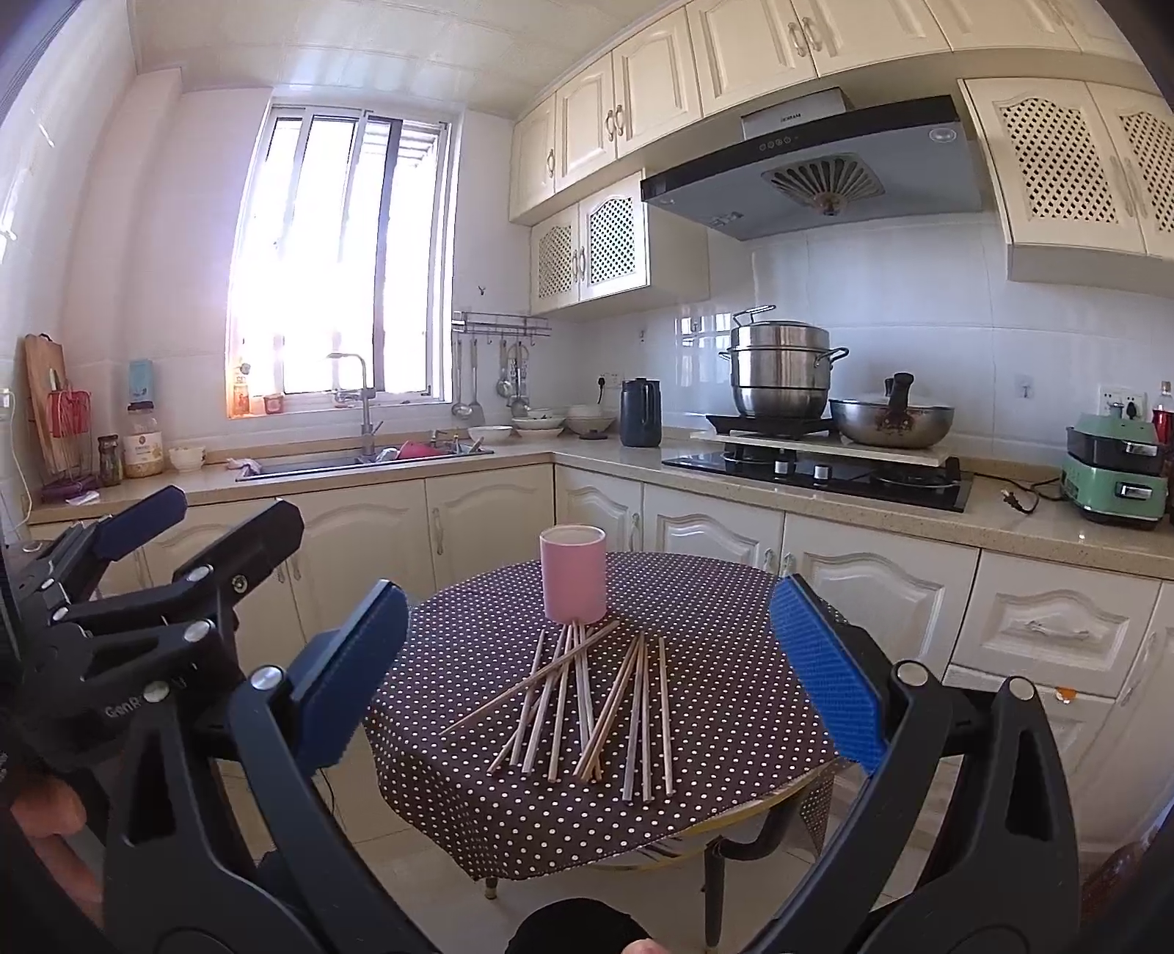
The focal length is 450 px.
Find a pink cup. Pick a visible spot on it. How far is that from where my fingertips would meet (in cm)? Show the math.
Where the fingertips would meet: at (593, 576), depth ≈ 12.9 cm
Pink cup: at (572, 551), depth ≈ 54.3 cm
Ahead = object depth - fingertip depth = 54.3 - 12.9 = 41.4 cm
Right of the fingertips ≈ -2.2 cm
Down from the fingertips ≈ 8.5 cm
Total distance = √(ahead² + right² + down²) = √(41.4² + (-2.2)² + 8.5²) = 42.3 cm
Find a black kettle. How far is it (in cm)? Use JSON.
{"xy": [642, 395], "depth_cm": 150.0}
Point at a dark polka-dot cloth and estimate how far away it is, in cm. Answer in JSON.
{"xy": [748, 733], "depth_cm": 32.6}
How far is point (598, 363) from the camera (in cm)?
211.7
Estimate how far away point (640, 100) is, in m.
1.129
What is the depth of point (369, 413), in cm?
146.1
